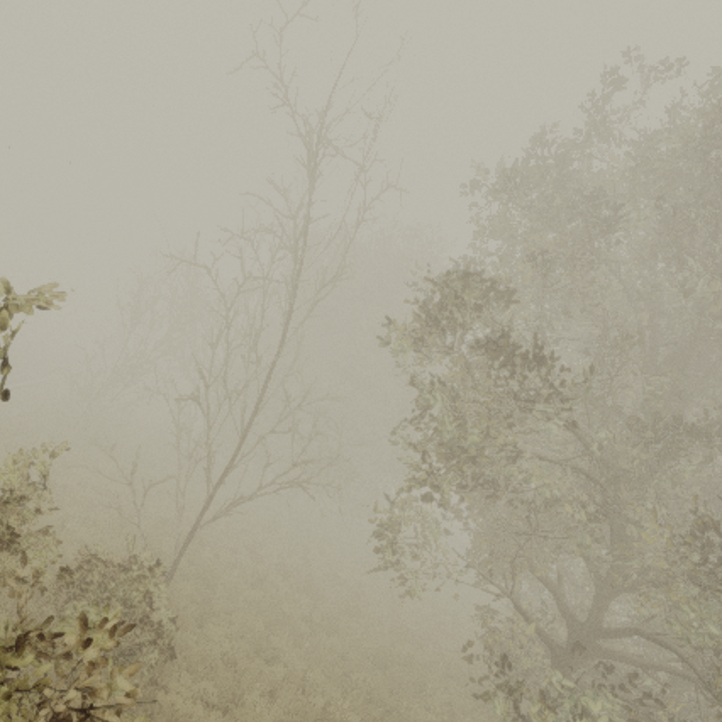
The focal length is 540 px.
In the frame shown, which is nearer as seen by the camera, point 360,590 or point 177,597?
point 177,597

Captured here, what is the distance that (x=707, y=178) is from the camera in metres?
11.1

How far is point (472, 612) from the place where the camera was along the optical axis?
78.9 feet

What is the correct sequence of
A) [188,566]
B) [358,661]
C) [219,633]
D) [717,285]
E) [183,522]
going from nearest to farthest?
[717,285] < [219,633] < [358,661] < [188,566] < [183,522]

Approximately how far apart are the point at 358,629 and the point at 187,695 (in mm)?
7584

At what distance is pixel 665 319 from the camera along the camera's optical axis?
13.0 metres

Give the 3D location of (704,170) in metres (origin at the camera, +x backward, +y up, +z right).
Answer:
(-10.22, 3.27, 5.91)

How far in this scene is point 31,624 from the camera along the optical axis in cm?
458

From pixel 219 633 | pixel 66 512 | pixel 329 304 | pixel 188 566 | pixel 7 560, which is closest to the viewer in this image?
pixel 7 560

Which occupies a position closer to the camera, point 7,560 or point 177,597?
point 7,560

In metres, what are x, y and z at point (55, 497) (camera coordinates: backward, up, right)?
(-13.93, -3.74, -8.37)

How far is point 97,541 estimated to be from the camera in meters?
13.4

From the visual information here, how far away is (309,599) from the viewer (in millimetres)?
15577

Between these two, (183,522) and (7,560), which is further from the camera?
(183,522)

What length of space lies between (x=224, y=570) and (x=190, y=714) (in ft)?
23.2

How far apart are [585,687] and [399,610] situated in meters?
8.35

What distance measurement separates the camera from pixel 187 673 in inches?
372

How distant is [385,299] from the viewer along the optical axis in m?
29.8

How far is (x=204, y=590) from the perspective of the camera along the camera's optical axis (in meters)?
13.1

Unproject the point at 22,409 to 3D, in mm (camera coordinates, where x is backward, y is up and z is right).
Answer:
(-22990, -2203, -15202)

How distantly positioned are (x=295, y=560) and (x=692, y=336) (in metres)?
14.0

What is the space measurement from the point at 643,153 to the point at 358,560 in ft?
60.5
